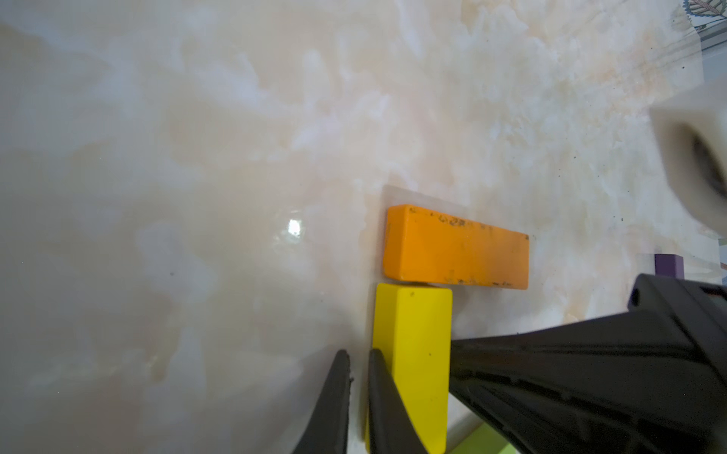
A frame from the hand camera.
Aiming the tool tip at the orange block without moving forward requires 33 mm to the right and 31 mm up.
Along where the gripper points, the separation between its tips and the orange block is 28 mm.
